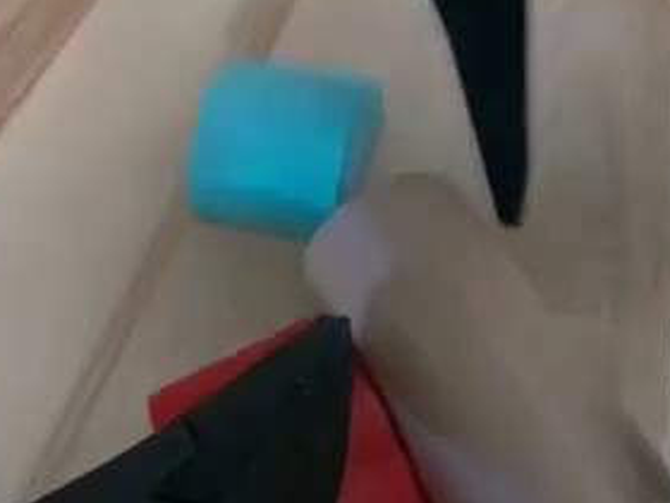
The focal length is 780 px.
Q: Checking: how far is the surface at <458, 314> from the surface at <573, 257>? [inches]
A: approx 1.7 inches
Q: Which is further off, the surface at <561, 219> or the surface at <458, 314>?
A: The surface at <561, 219> is farther.
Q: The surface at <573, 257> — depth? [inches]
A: Approximately 5.7 inches.
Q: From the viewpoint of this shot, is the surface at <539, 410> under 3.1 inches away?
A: No
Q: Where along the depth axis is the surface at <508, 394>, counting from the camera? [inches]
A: Close to 4.2 inches.
